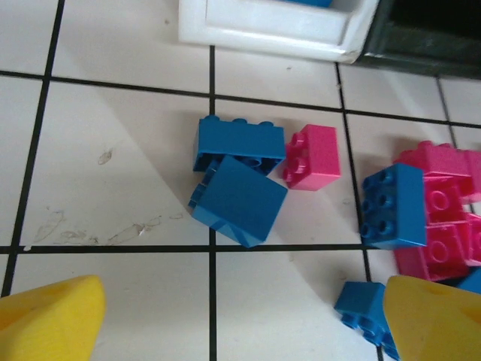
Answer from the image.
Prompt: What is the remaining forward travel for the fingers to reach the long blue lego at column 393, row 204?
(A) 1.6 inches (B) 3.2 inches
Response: B

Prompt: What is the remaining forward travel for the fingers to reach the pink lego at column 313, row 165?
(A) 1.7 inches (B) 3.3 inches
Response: B

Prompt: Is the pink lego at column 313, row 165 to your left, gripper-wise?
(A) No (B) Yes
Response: A

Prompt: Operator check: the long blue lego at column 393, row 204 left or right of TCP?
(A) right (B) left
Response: A

